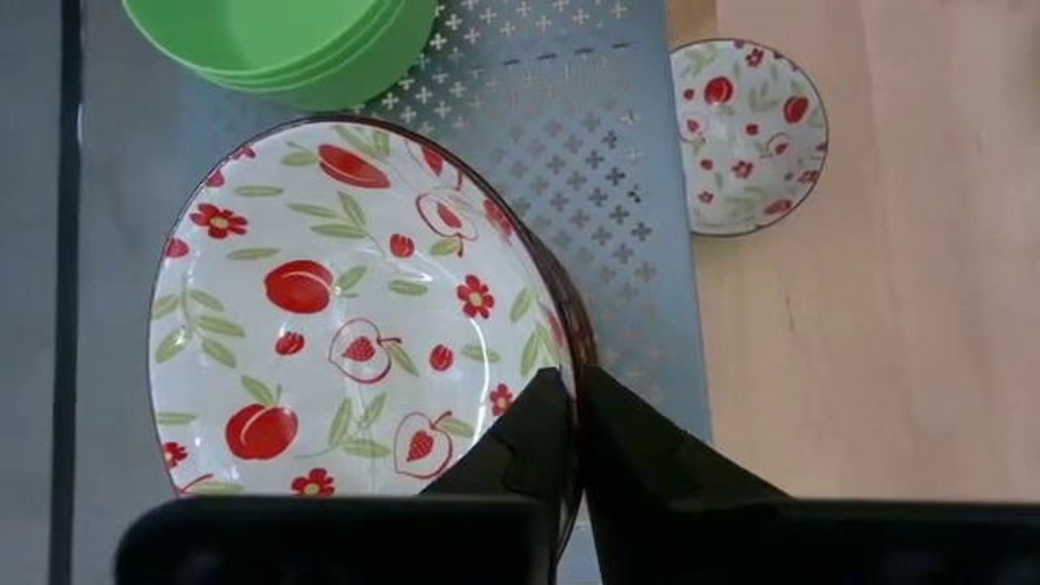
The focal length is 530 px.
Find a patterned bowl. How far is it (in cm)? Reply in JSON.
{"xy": [753, 116], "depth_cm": 34.2}
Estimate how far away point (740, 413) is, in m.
0.345
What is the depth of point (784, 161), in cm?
32.9
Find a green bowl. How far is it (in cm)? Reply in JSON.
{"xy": [229, 38], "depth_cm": 22.8}
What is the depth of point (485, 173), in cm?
22.7
